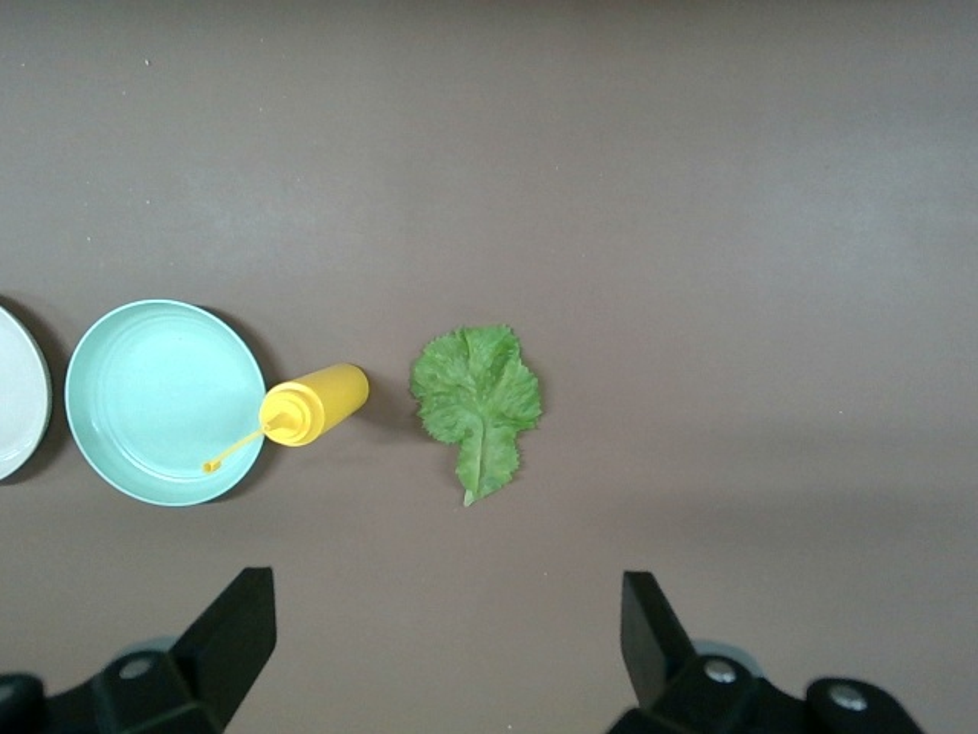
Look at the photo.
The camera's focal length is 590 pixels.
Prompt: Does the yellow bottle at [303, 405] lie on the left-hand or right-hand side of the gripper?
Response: left

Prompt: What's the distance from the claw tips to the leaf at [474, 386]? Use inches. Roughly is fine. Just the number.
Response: 15

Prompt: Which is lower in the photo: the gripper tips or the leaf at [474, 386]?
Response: the gripper tips

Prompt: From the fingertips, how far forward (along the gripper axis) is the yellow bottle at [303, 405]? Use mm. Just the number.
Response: 259

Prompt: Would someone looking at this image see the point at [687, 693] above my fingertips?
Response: no

